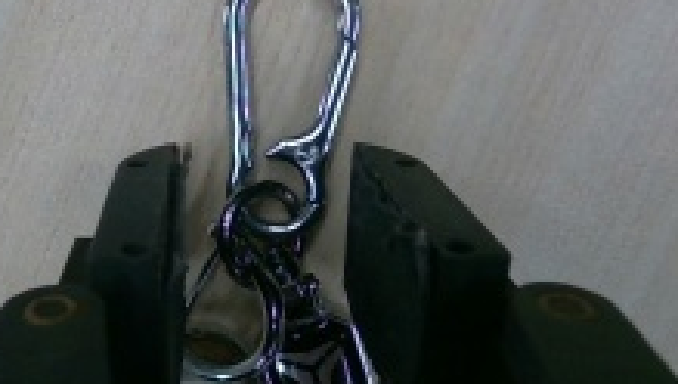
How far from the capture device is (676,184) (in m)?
0.123

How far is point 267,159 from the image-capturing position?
0.370 feet

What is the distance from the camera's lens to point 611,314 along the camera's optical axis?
7.4 centimetres

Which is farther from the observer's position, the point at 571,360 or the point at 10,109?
the point at 10,109

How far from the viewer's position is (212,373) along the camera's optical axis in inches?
4.32

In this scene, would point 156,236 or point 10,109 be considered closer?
point 156,236

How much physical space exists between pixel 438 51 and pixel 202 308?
0.189 feet

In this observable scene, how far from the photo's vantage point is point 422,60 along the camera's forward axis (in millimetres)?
115

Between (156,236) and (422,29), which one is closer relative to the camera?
(156,236)

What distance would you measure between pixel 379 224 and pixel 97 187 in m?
0.053

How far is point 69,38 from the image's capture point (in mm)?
107

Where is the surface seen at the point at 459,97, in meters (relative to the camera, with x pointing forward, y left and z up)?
(0.117, -0.019, 0.016)

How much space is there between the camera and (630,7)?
118 millimetres

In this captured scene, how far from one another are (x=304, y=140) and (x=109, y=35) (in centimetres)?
3.8

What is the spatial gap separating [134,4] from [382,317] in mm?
65

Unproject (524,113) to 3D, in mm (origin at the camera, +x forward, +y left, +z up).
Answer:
(118, -30, 13)

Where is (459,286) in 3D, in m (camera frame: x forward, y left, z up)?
(0.073, -0.012, -0.010)

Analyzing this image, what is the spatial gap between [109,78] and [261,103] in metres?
0.026

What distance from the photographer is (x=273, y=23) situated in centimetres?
11.1

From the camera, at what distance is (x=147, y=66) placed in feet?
0.360

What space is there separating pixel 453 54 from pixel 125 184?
0.198ft
